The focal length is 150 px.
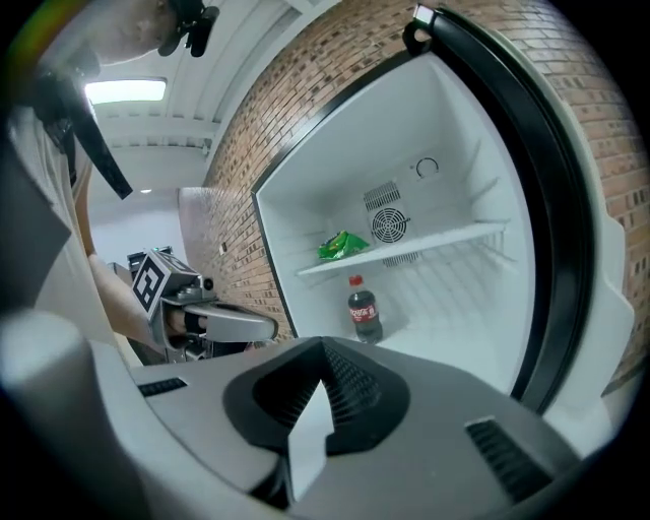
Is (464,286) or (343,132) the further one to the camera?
(464,286)

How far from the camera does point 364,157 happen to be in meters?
0.265

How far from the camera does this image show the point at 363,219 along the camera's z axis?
377 mm

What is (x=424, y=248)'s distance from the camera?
0.549 ft

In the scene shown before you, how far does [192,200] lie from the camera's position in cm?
215.6

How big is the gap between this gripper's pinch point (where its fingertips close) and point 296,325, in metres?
0.240

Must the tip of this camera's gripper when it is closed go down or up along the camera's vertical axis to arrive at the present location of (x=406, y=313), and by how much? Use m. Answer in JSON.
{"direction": "down", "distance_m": 0.086}

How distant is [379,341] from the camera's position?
0.316m

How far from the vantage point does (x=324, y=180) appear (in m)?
0.323

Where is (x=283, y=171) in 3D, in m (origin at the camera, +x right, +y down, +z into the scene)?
(-0.071, -0.160, 0.252)

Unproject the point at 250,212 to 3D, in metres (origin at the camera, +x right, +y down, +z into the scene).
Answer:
(-0.500, -0.321, 0.978)

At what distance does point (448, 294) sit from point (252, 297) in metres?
1.345

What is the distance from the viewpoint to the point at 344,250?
1.076ft

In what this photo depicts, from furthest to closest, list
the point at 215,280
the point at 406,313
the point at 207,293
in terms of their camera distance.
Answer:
the point at 215,280, the point at 406,313, the point at 207,293

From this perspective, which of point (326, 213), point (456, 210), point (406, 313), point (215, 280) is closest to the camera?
point (456, 210)

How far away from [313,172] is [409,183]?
0.208m

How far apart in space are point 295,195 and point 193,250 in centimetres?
366.1

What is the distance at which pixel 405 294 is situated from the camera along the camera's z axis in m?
0.349

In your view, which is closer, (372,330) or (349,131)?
(349,131)

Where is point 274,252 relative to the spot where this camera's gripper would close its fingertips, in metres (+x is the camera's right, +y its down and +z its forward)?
(-0.095, -0.067, 0.212)

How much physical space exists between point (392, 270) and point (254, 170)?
0.998 meters

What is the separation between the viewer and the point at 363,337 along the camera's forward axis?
1.051 ft

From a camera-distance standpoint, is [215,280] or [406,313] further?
[215,280]

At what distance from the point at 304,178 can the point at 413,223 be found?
9.99 inches

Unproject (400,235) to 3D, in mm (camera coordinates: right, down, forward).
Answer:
(176, -54, 322)

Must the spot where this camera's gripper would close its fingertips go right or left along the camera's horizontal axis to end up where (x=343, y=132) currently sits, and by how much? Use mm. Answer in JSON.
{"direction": "right", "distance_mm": 38}

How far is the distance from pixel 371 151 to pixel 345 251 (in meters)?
0.206
